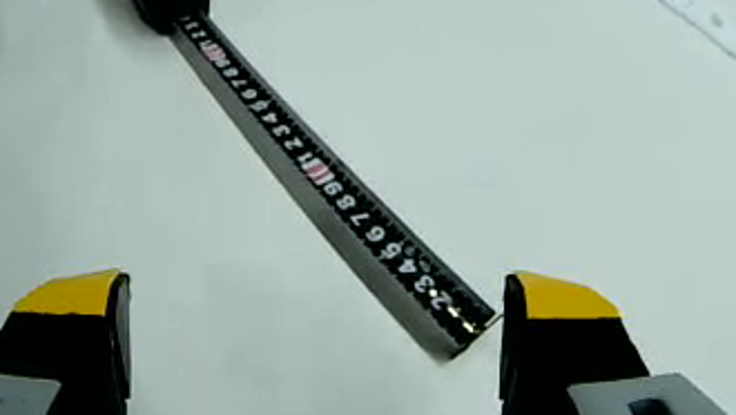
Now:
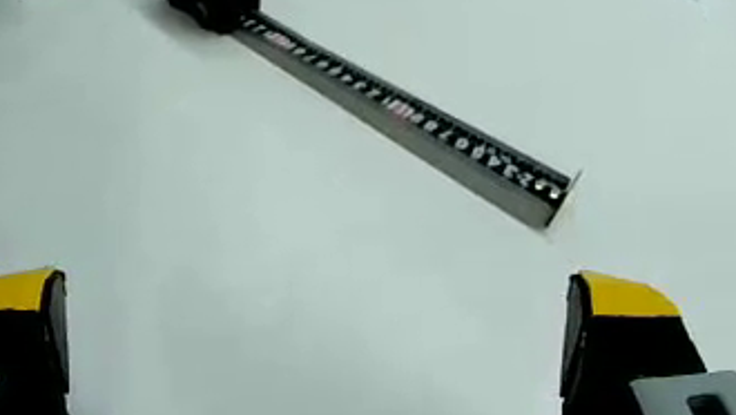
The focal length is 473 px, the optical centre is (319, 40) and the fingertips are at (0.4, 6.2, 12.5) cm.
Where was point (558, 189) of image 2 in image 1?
[476, 322]
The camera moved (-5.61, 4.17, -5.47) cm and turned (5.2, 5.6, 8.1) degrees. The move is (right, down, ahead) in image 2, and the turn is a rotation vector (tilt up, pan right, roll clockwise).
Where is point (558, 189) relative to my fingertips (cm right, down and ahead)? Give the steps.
Same point in image 1: (476, 322)
Lens distortion: too large to triangulate
Depth: about 20.6 cm
Right of the camera: about 11.9 cm
Down from the camera: about 7.4 cm
Offset = (right, down, depth) - fingertips = (11.9, 7.4, 20.6) - (0.4, 6.2, 12.5) = (11.5, 1.2, 8.1) cm
Between the fingers? no
